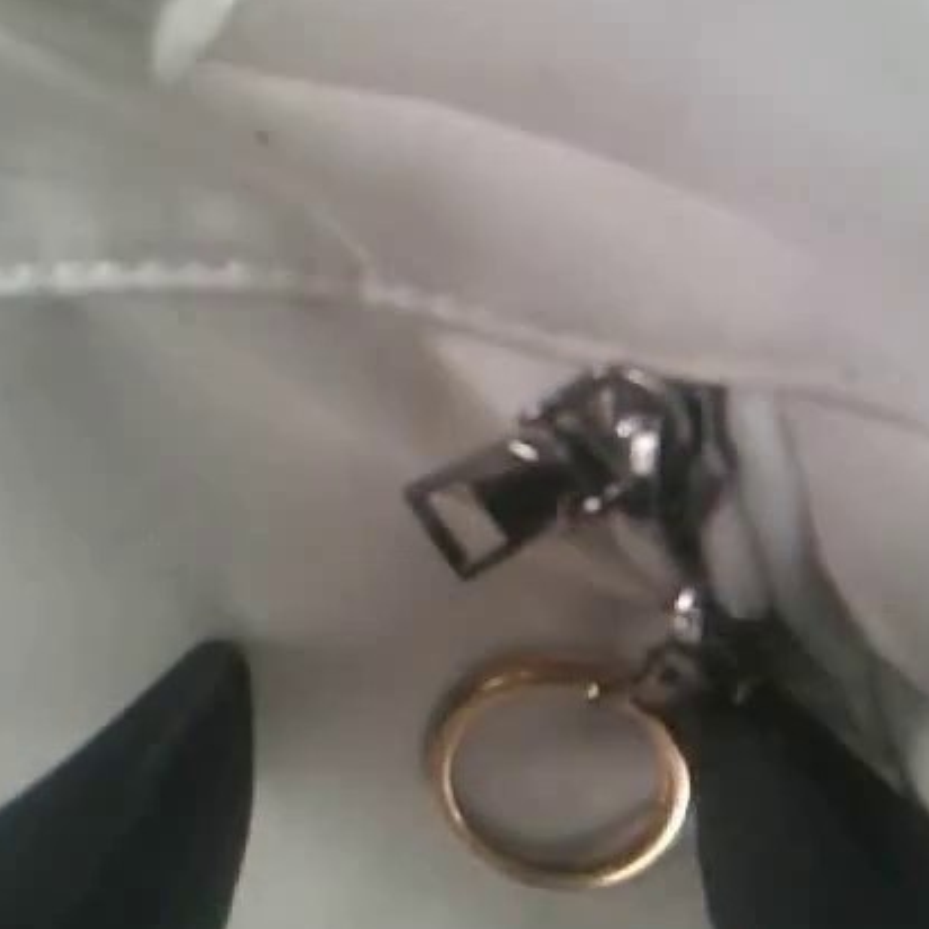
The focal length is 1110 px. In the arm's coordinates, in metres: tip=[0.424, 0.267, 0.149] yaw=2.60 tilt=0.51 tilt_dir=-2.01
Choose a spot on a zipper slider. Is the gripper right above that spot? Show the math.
Zipper slider: at (576, 481)
Spot straight below the gripper: (477, 742)
Gap right in the picture ≈ 0.009 m
Gap up in the picture ≈ 0.025 m
Picture right, in the arm's axes = (cos(yaw), sin(yaw)) = (cos(2.60), sin(2.60)) = (-0.857, 0.516)
Picture up, in the arm's axes = (-sin(yaw), cos(yaw)) = (-0.516, -0.857)
Move = gap right · picture right + gap up · picture up = 0.009 · (-0.857, 0.516) + 0.025 · (-0.516, -0.857) = (-0.021, -0.017) m
Target = tip + move = (0.424, 0.267) + (-0.021, -0.017) = (0.403, 0.250) m
Distance to move = √((-0.021)² + (-0.017)²) = 0.027 m
Lined up (within 0.02 m)? 0.027 ≥ 0.02, so no
